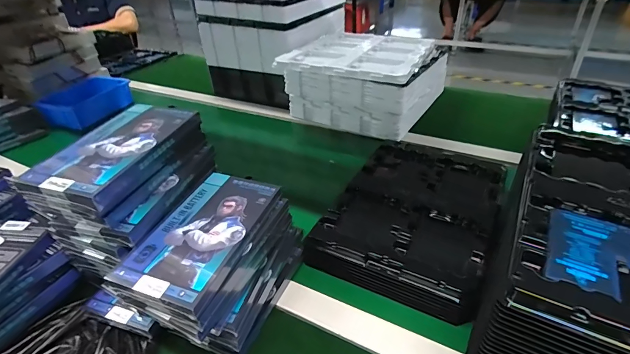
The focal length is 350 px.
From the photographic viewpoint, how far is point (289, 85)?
0.804 metres

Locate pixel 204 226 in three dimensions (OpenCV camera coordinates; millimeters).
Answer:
(-112, 50, 357)

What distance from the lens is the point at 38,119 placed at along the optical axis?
0.852 meters

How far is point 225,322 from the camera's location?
339 mm

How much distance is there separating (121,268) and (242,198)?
13.3 cm

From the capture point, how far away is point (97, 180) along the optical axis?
0.320 m

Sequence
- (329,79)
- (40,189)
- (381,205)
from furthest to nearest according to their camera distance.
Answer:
(329,79), (381,205), (40,189)

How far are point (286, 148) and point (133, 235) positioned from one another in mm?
621

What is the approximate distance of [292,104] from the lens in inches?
33.58

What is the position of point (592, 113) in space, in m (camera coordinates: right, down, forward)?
(0.534, -0.122, 0.678)

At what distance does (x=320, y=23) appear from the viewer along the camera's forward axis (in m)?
0.928

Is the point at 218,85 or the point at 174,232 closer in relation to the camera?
the point at 174,232

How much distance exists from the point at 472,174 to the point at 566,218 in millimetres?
278

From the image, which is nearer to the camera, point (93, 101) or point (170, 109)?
point (170, 109)

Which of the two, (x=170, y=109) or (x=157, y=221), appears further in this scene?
(x=170, y=109)

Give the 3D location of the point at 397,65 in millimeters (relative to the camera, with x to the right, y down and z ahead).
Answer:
(163, -222, 700)

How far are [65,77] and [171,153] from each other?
0.796 m

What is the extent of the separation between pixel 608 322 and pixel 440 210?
0.283 m

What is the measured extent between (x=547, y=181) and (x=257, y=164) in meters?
0.966

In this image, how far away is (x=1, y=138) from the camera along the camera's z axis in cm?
79.5

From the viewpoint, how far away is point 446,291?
39.8cm

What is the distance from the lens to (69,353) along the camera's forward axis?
385mm

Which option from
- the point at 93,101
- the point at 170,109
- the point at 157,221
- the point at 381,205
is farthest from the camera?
the point at 93,101
